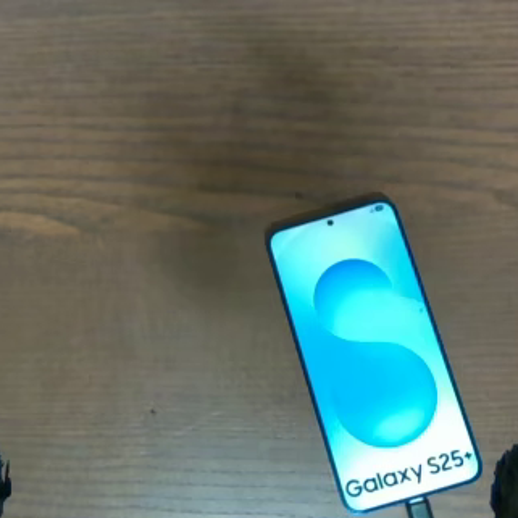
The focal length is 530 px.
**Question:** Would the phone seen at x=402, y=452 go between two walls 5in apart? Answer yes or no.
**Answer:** Yes.

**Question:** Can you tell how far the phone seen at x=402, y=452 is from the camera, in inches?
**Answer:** 10.7in.

